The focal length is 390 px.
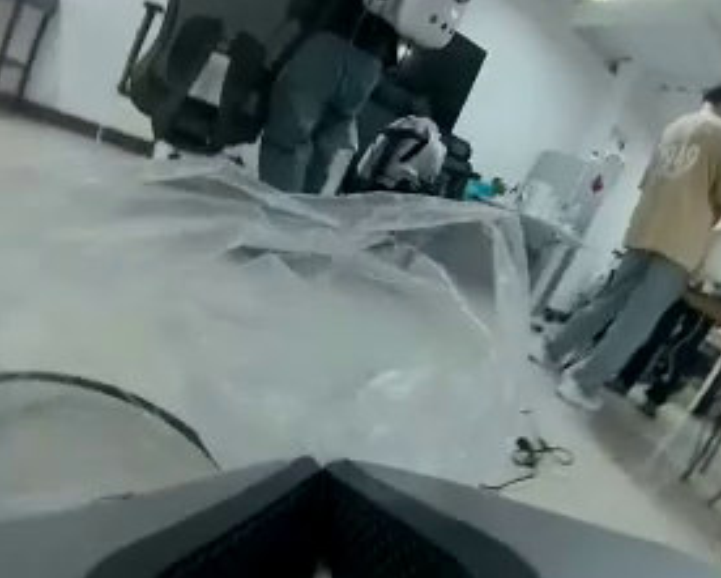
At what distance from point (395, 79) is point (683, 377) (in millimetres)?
2723

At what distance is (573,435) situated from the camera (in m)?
1.334

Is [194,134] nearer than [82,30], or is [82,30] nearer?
[194,134]

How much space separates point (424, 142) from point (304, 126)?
68.6 cm

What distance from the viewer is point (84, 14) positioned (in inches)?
77.13

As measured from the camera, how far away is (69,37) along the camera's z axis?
198.2 cm

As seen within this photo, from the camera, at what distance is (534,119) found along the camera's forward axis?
3595 millimetres

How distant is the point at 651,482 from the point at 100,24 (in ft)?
12.713

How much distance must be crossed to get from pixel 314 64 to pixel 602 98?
4.098 m

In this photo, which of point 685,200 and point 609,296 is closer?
point 685,200

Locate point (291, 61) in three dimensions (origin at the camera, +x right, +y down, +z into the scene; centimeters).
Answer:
(-23.3, -79.8, 125.0)

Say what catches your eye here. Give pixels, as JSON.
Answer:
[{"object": "bag", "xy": [280, 291]}]

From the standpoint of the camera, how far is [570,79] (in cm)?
358.6

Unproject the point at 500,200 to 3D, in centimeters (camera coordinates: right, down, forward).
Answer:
(118.7, -74.5, 322.5)

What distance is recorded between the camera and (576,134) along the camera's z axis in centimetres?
387.9

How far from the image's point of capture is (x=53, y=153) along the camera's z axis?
1621mm

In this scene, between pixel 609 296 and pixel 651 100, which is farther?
pixel 651 100

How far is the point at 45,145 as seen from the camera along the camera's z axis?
5.526 ft
